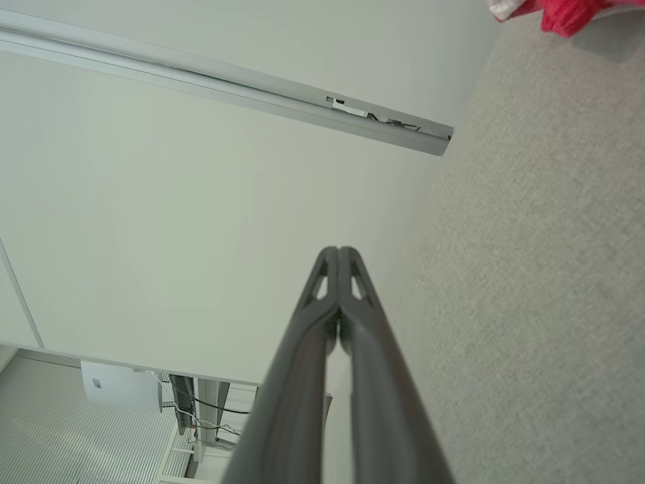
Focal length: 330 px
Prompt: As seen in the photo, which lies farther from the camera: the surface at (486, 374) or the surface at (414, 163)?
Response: The surface at (414, 163) is deeper.

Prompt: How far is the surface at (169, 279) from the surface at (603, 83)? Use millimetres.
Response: Roughly 977 mm in a straight line.

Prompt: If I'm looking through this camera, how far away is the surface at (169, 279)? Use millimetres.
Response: The surface at (169, 279) sits about 931 mm away.

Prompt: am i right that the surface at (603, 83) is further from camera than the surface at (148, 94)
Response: nope

